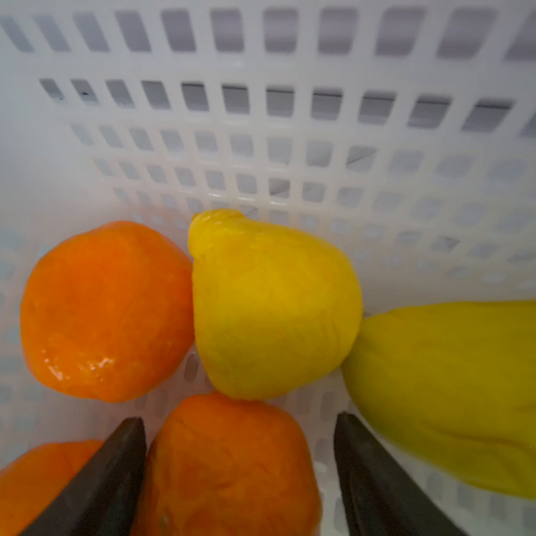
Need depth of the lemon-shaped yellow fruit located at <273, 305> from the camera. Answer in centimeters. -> Estimated at 8.0 centimeters.
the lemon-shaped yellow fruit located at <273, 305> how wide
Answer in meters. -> Best guess: 0.048 meters.
